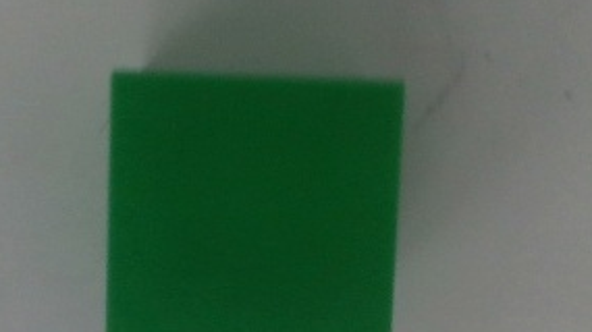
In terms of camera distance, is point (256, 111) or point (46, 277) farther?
point (46, 277)

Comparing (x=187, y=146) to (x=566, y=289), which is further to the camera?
(x=566, y=289)

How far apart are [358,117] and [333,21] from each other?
5.2cm

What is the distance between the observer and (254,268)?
155 millimetres

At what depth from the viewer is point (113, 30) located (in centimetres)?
19.8

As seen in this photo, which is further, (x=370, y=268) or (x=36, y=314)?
(x=36, y=314)

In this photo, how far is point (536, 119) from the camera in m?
0.207

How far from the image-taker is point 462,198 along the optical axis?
20.7 cm

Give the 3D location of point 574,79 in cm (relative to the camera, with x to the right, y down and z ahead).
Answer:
(5.9, -1.8, 20.7)

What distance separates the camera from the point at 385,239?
156 millimetres

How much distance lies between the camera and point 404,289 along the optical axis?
208 mm

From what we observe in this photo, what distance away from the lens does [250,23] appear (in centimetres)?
20.0

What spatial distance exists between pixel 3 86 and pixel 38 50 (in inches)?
0.42

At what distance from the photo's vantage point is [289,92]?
154 mm

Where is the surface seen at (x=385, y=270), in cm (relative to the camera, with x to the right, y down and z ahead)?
(1.5, 1.7, 15.7)

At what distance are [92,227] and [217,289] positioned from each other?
56 mm
